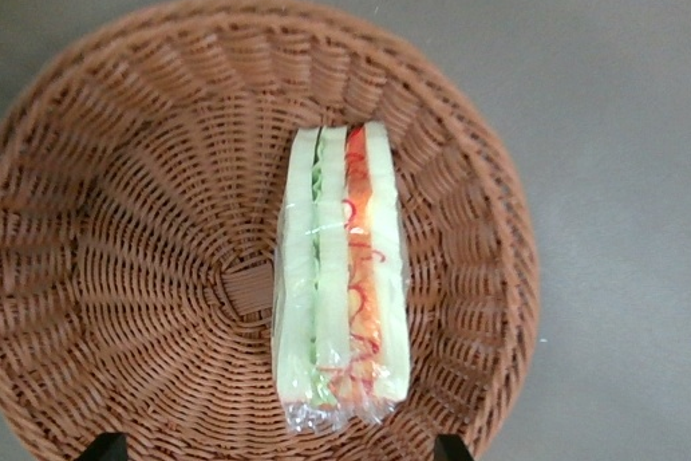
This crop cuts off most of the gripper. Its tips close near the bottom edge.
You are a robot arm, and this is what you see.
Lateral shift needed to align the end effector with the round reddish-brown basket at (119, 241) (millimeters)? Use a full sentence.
Centering the tool tip on the round reddish-brown basket at (119, 241) calls for a sideways translation of 105 millimeters to the left.
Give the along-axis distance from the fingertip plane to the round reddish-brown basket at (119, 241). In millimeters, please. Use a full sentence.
Looking down the gripper's axis, the fingertips are behind the round reddish-brown basket at (119, 241) by 147 millimeters.
